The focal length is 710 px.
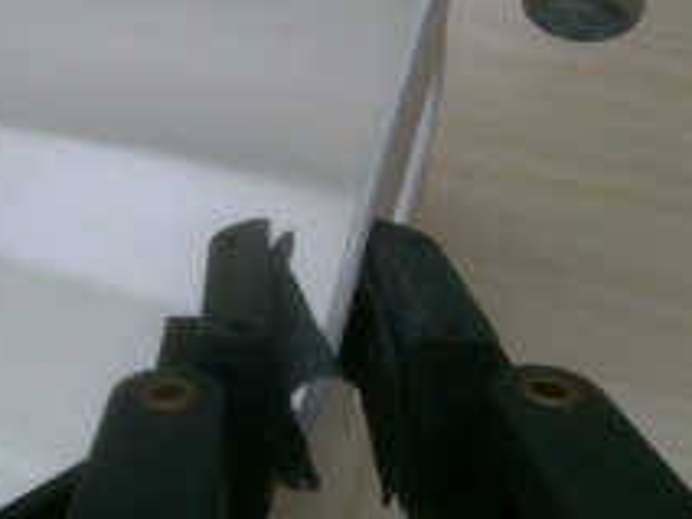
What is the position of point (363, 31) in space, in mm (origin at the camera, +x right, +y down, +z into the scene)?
(5, -75, 233)

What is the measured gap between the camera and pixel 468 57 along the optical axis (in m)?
0.30

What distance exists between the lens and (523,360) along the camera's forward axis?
0.24m

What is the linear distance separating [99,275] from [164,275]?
0.083ft

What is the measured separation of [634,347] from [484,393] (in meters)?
0.19

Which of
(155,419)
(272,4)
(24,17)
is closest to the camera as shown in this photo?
(155,419)

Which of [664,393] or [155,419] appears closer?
[155,419]

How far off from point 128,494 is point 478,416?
3.7 centimetres

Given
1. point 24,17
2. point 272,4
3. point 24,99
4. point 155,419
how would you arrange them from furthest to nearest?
point 24,99 → point 24,17 → point 272,4 → point 155,419

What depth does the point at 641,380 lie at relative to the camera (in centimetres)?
24.0

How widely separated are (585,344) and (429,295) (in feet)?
0.58

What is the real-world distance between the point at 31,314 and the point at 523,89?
0.699 ft

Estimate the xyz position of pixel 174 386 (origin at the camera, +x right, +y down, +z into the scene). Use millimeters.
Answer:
(-17, 13, 71)

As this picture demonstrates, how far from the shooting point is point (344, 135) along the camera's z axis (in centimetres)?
26.3

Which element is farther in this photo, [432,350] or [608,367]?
[608,367]

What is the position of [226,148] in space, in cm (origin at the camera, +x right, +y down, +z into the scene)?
(-4.8, -4.4, 27.6)

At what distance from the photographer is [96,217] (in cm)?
27.0

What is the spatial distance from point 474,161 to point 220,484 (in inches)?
9.29

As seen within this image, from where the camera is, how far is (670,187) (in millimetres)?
272

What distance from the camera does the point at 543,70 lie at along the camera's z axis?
0.30 m

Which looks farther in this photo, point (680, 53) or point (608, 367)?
point (680, 53)

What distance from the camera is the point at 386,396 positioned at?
8.3cm

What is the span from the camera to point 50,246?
265mm
